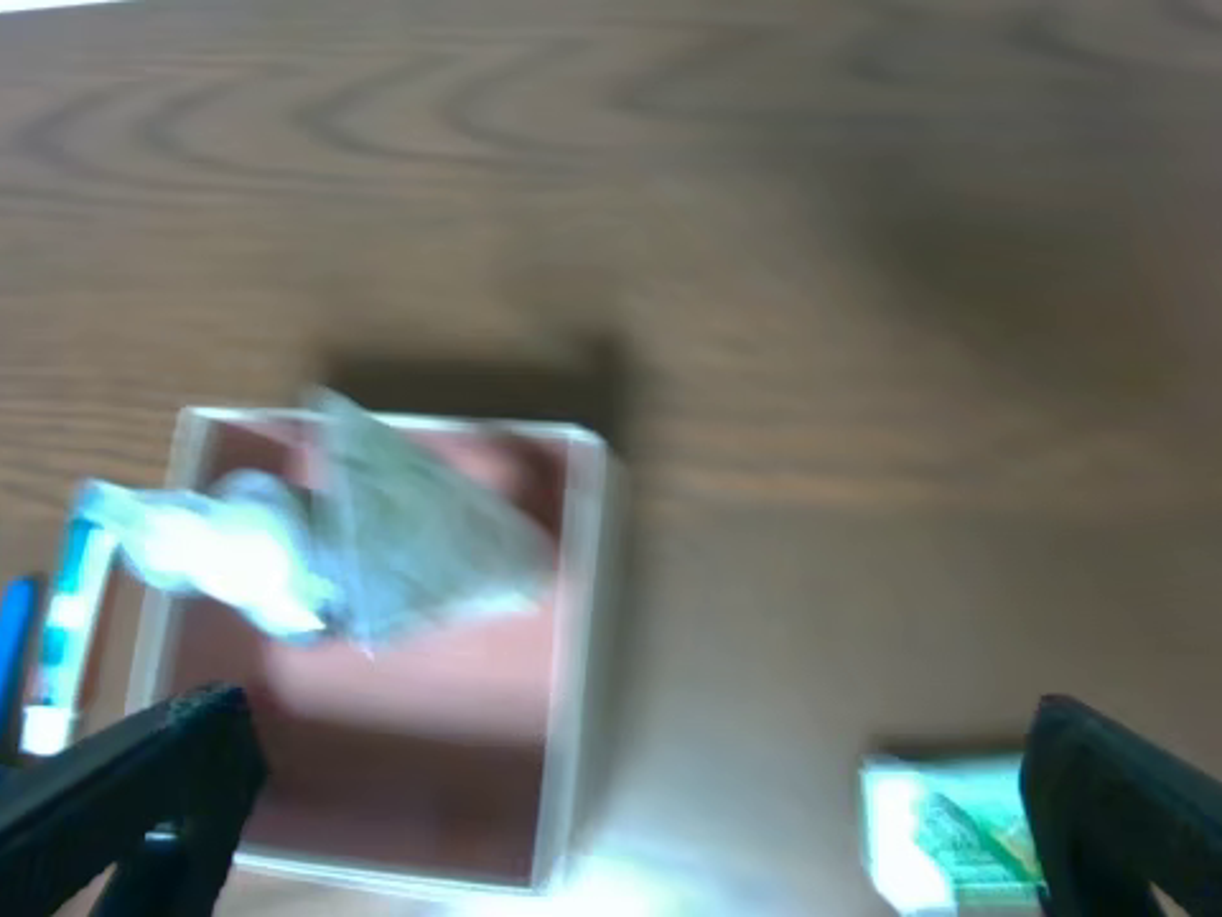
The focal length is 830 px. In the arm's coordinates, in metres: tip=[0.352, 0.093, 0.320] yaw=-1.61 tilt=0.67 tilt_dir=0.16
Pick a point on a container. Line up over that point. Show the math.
Container: at (421, 737)
Spot straight below the gripper: (726, 670)
Offset right in the image ≈ -0.159 m
Offset up in the image ≈ -0.037 m
Image right, in the arm's axes = (cos(yaw), sin(yaw)) = (cos(-1.61), sin(-1.61)) = (-0.039, -0.999)
Image up, in the arm's axes = (-sin(yaw), cos(yaw)) = (0.999, -0.039)
Move = offset right · image right + offset up · image up = -0.159 · (-0.039, -0.999) + (-0.037) · (0.999, -0.039) = (-0.031, 0.160) m
Goal = tip + move = (0.352, 0.093) + (-0.031, 0.160) = (0.321, 0.253) m
Length of the move = √((-0.031)² + 0.160²) = 0.163 m
Lined up before moving (within 0.02 m)? 0.163 ≥ 0.02, so no
